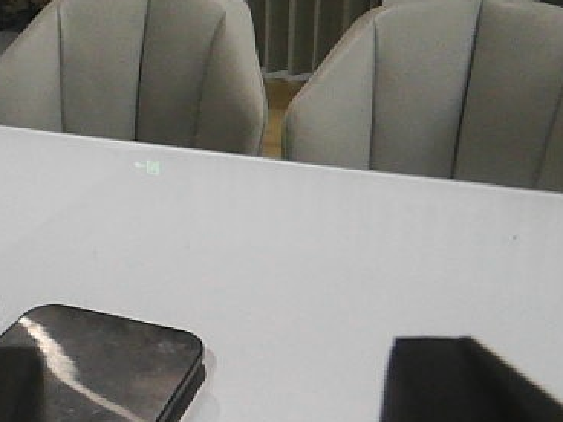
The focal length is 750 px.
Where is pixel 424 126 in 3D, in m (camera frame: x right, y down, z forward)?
(0.212, -0.128, 1.160)

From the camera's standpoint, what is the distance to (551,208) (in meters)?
0.827

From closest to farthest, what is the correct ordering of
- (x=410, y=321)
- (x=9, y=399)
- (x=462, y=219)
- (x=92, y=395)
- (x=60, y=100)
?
(x=9, y=399) → (x=92, y=395) → (x=410, y=321) → (x=462, y=219) → (x=60, y=100)

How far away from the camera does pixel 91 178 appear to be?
2.812 feet

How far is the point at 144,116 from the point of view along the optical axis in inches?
49.82

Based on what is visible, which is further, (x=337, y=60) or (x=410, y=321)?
(x=337, y=60)

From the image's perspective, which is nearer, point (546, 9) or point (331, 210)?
point (331, 210)

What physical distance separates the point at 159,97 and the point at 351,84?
323mm

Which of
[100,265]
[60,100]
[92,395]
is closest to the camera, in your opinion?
[92,395]

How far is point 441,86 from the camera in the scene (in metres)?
1.152

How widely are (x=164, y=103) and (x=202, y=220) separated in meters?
0.521

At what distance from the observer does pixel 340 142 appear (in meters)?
1.143

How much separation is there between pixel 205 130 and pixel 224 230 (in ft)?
1.548

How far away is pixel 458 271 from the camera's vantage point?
69.3 centimetres

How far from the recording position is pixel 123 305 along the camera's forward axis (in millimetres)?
609

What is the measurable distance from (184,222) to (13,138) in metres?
0.355

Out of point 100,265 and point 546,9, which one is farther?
point 546,9

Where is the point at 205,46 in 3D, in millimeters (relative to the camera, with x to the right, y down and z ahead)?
(-121, -263, 1195)

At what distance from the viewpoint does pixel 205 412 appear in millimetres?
495

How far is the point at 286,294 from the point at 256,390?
0.134 meters

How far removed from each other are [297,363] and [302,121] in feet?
2.018

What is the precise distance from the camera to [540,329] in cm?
61.3

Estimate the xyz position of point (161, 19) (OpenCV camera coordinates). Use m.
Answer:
(-0.199, -0.320, 1.234)
